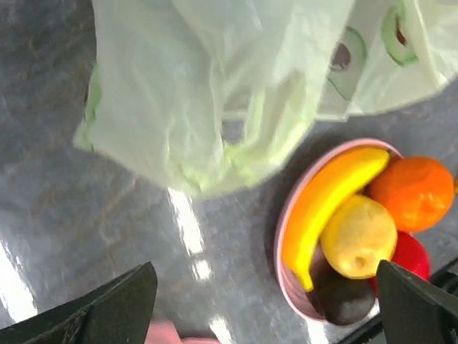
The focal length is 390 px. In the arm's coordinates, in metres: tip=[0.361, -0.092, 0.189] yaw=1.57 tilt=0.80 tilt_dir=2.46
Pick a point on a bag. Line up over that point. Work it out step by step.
Bag: at (209, 87)
Where the gripper would land: (138, 190)
Offset right in the picture ≈ 0.016 m
Offset up in the picture ≈ 0.070 m
Picture right, in the arm's axes = (cos(yaw), sin(yaw)) = (cos(1.57), sin(1.57)) = (0.001, 1.000)
Picture up, in the arm's axes = (-sin(yaw), cos(yaw)) = (-1.000, 0.001)
Move = offset right * picture right + offset up * picture up = 0.016 * (0.001, 1.000) + 0.070 * (-1.000, 0.001) = (-0.070, 0.016) m
Target = tip + move = (0.361, -0.092) + (-0.070, 0.016) = (0.291, -0.076) m
Distance to move = sqrt((-0.070)^2 + 0.016^2) = 0.072 m
Lined up before moving (within 0.02 m)? 0.072 >= 0.02, so no
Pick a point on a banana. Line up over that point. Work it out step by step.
Banana: at (355, 167)
Where the gripper would land: (138, 190)
Offset right in the picture ≈ 0.198 m
Offset up in the picture ≈ 0.004 m
Picture right, in the arm's axes = (cos(yaw), sin(yaw)) = (cos(1.57), sin(1.57)) = (0.001, 1.000)
Picture up, in the arm's axes = (-sin(yaw), cos(yaw)) = (-1.000, 0.001)
Move = offset right * picture right + offset up * picture up = 0.198 * (0.001, 1.000) + 0.004 * (-1.000, 0.001) = (-0.004, 0.198) m
Target = tip + move = (0.361, -0.092) + (-0.004, 0.198) = (0.357, 0.106) m
Distance to move = sqrt((-0.004)^2 + 0.198^2) = 0.198 m
Lined up before moving (within 0.02 m)? 0.198 >= 0.02, so no
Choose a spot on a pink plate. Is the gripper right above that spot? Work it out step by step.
Pink plate: at (294, 291)
Where the gripper would land: (138, 190)
Offset right in the picture ≈ 0.142 m
Offset up in the picture ≈ -0.119 m
Picture right, in the arm's axes = (cos(yaw), sin(yaw)) = (cos(1.57), sin(1.57)) = (0.001, 1.000)
Picture up, in the arm's axes = (-sin(yaw), cos(yaw)) = (-1.000, 0.001)
Move = offset right * picture right + offset up * picture up = 0.142 * (0.001, 1.000) + (-0.119) * (-1.000, 0.001) = (0.119, 0.142) m
Target = tip + move = (0.361, -0.092) + (0.119, 0.142) = (0.480, 0.050) m
Distance to move = sqrt(0.119^2 + 0.142^2) = 0.185 m
Lined up (within 0.02 m)? 0.185 >= 0.02, so no
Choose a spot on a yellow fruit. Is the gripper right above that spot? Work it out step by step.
Yellow fruit: at (359, 231)
Where the gripper would land: (138, 190)
Offset right in the picture ≈ 0.179 m
Offset up in the picture ≈ -0.049 m
Picture right, in the arm's axes = (cos(yaw), sin(yaw)) = (cos(1.57), sin(1.57)) = (0.001, 1.000)
Picture up, in the arm's axes = (-sin(yaw), cos(yaw)) = (-1.000, 0.001)
Move = offset right * picture right + offset up * picture up = 0.179 * (0.001, 1.000) + (-0.049) * (-1.000, 0.001) = (0.049, 0.179) m
Target = tip + move = (0.361, -0.092) + (0.049, 0.179) = (0.410, 0.087) m
Distance to move = sqrt(0.049^2 + 0.179^2) = 0.186 m
Lined up (within 0.02 m)? 0.186 >= 0.02, so no
